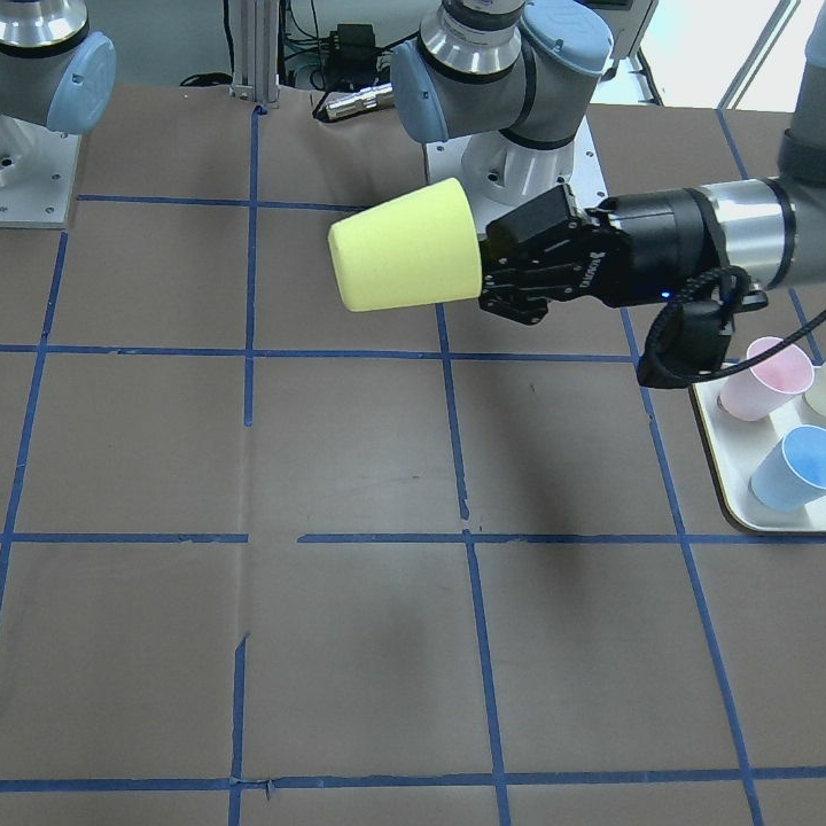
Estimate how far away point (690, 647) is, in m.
0.81
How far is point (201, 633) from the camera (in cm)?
80.0
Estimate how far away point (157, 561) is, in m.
0.83
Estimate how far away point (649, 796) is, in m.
0.74
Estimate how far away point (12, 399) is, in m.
0.92
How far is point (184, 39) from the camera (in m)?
2.29
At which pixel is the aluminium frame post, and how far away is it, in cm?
(256, 23), 109.2 cm
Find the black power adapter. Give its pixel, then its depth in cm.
(353, 46), 228.6 cm
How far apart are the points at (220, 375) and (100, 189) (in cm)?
34.9
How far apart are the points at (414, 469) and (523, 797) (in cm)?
34.5
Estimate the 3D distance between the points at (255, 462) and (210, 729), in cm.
28.5
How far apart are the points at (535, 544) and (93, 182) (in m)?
0.75
